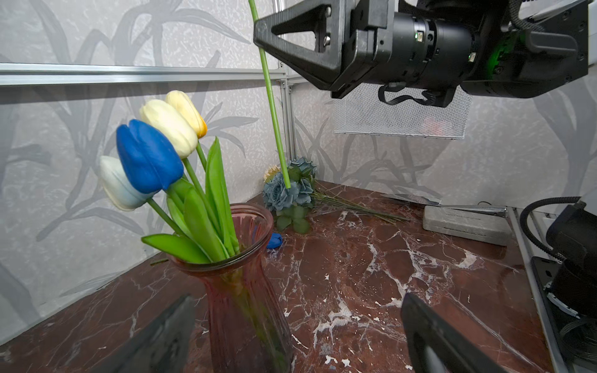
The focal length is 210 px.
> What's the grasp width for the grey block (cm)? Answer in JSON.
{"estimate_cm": 6.3}
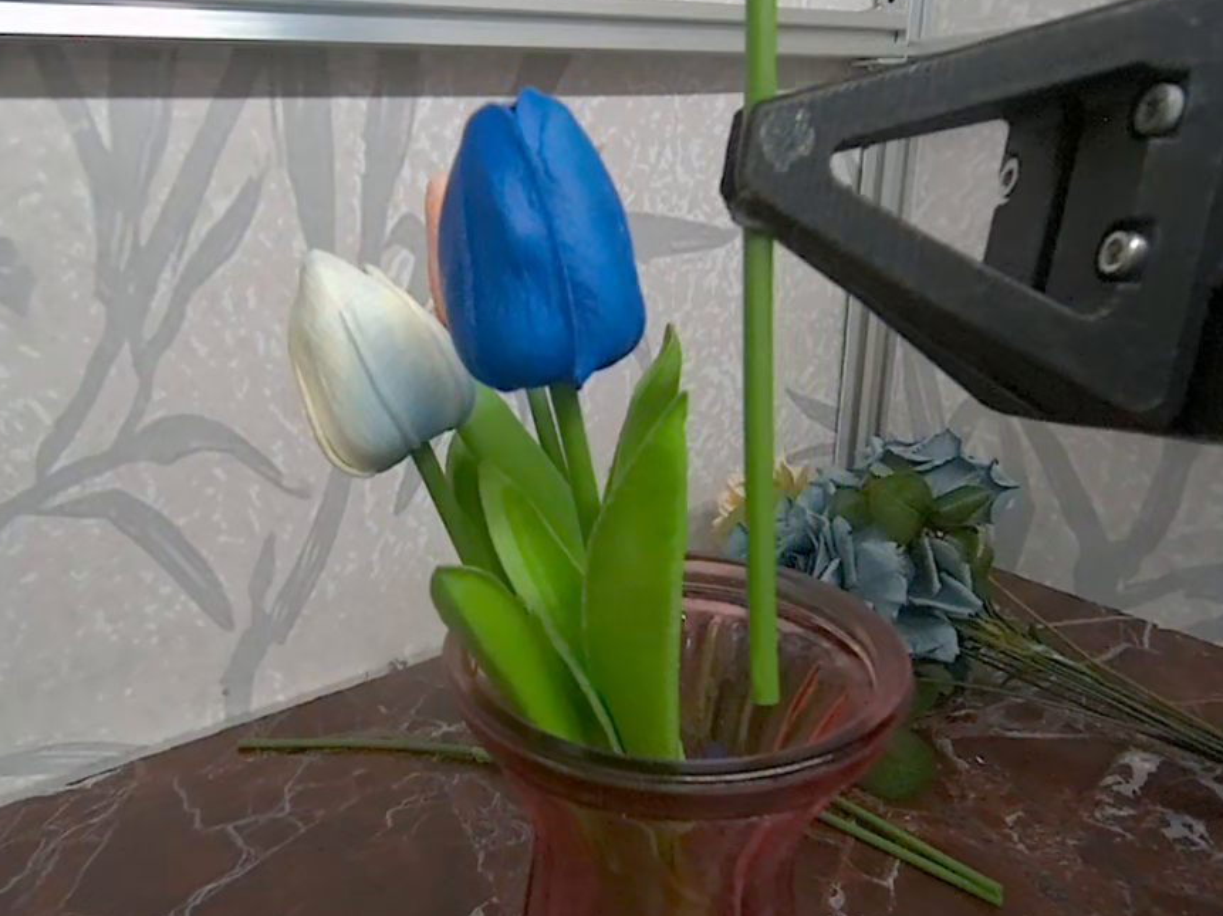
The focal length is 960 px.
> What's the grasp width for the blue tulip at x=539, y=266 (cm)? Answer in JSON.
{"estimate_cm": 2.8}
